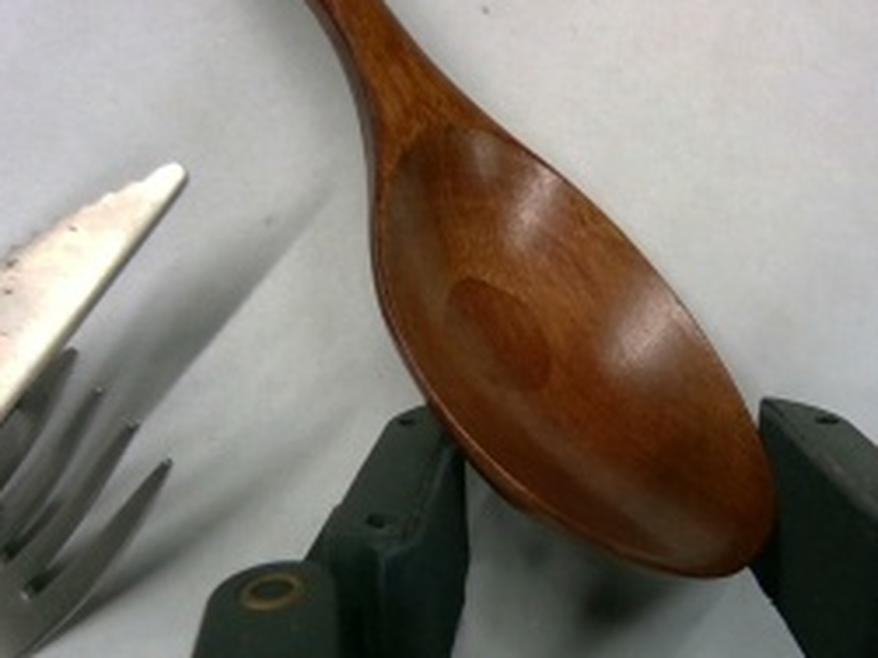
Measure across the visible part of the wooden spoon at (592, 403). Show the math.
True span ≈ 6.6 cm
Endpoints: (357, 89), (722, 576)
Apparent span = √((722 - 357)² + (576 - 89)²) = 609 px
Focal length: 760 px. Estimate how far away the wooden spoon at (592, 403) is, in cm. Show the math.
Distance = focal length × true span / apparent span = 760 × 6.6 / 609 = 8.2 cm
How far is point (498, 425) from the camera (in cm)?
8.0
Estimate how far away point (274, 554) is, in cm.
10.8
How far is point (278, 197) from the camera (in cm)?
11.0
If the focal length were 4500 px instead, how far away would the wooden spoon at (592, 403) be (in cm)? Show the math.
Distance = focal length × true span / apparent span = 4500 × 6.6 / 609 = 48.8 cm
